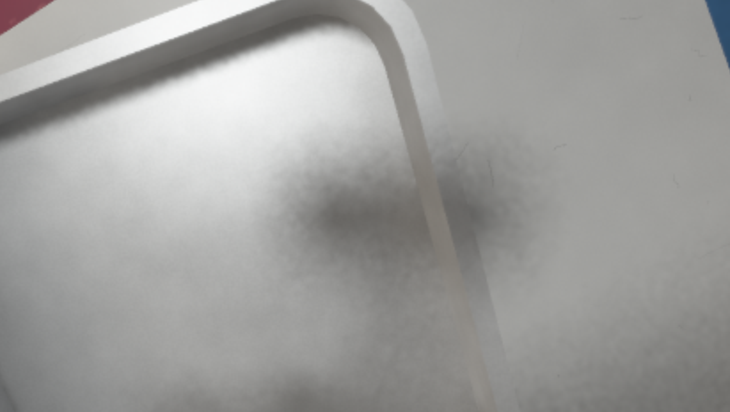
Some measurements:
Could you work out the distance between the tray seen at 201,311 and point 242,93? Round it.
=> Approx. 8 centimeters
Is the tray seen at 201,311 less than 38 centimeters out from the lens? Return a boolean.
=> True
is point 713,363 closer than 30 centimeters to the camera
Return a boolean.
=> True
Depth estimate for point 242,93, please. Round it.
=> Approx. 19 centimeters
What's the spatial distance between point 162,343 and point 167,242? Round it.
=> Approx. 4 centimeters
